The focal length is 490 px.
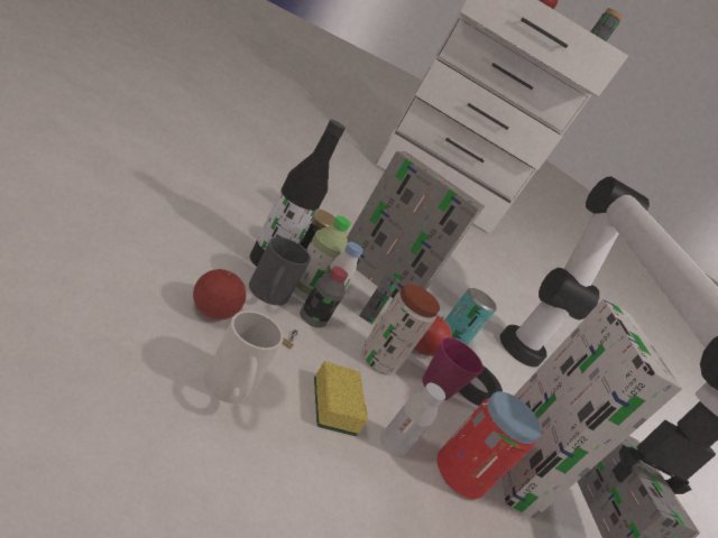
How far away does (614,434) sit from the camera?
66.3 cm

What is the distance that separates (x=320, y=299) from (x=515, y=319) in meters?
0.710

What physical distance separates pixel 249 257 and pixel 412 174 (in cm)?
36.8

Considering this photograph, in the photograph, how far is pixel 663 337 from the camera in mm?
1945

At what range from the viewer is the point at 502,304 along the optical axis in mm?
1390

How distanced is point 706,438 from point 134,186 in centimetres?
101.3

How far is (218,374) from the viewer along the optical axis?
0.627 metres

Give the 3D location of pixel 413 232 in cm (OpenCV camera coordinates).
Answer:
(11.4, -7.7, 104.1)

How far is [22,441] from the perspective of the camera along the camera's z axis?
1.583 ft

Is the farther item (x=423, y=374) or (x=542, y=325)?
(x=542, y=325)

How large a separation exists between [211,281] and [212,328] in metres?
0.073

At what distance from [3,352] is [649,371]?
2.483 ft

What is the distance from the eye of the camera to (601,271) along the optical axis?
2.355 m

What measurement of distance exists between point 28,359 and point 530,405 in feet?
2.352

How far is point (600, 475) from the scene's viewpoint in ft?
2.472

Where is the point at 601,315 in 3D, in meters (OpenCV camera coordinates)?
(0.375, 0.072, 0.764)

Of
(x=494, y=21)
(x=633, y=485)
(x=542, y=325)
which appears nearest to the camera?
(x=633, y=485)

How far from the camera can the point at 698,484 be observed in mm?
1099

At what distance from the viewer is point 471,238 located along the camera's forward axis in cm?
175.7

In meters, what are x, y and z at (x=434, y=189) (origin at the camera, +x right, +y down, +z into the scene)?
(0.153, -0.160, 1.000)

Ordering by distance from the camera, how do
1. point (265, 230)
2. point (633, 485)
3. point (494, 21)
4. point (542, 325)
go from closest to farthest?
1. point (633, 485)
2. point (265, 230)
3. point (542, 325)
4. point (494, 21)

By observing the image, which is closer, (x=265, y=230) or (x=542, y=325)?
(x=265, y=230)
